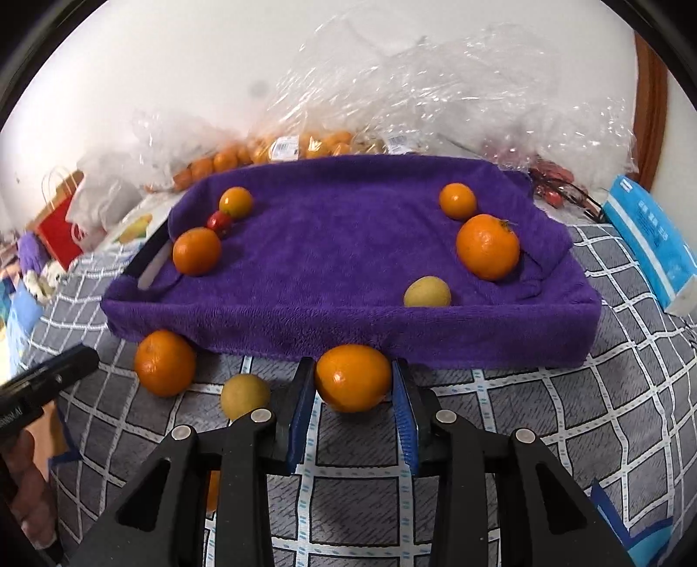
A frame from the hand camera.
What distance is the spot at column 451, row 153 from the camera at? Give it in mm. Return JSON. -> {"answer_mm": 283}
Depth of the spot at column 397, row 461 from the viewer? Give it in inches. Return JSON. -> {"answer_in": 4.0}
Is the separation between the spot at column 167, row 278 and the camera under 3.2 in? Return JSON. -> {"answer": false}
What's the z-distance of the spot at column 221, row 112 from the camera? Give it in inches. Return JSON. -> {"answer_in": 14.7}
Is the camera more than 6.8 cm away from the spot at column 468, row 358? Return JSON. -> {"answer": true}
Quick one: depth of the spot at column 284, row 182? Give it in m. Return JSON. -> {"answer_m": 0.266}
